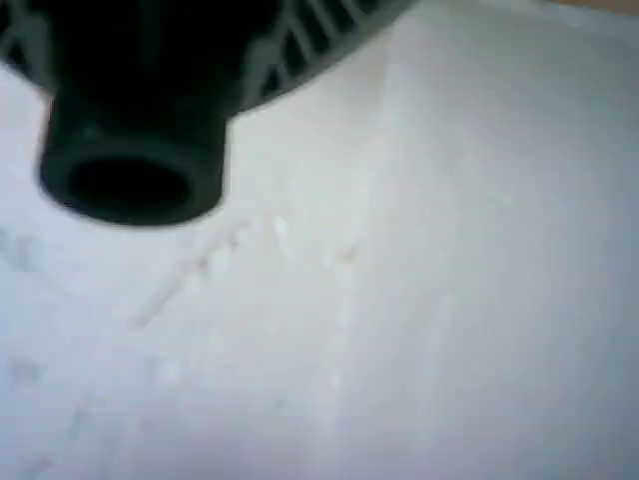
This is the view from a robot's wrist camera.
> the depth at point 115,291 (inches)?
8.8 inches.
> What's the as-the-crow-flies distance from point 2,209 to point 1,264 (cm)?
2.9 centimeters.
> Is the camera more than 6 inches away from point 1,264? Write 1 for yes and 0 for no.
1
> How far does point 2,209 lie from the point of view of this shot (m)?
0.207 meters.
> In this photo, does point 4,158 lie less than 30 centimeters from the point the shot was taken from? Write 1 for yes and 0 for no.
1
